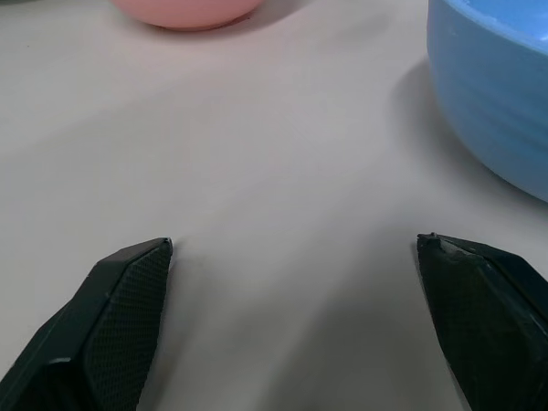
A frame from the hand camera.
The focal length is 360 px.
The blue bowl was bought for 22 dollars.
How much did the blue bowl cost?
The blue bowl cost 22 dollars.
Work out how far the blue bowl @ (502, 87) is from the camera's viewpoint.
90 mm
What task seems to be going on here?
A gripper seems to be moving over a surface to handle the tableware-like objects on it.
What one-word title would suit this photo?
Tabletop
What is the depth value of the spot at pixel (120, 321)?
67 mm
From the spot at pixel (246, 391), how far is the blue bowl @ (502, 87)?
97 mm
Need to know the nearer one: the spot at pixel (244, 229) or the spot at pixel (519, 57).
The spot at pixel (519, 57)
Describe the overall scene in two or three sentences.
Two black gripper fingers reach in from the bottom corners over a plain, pale surface. A blue bowl is partly visible at the upper right, and the rounded base of a pink object shows at the top edge.
